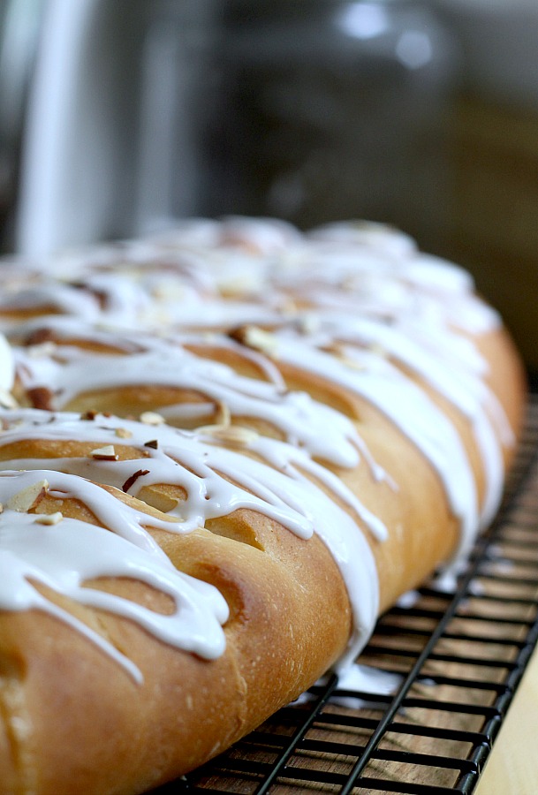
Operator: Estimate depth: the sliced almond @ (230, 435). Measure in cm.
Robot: roughly 32.2 cm
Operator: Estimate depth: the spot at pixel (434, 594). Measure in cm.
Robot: roughly 37.7 cm
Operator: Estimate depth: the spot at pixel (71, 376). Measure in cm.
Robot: roughly 34.7 cm
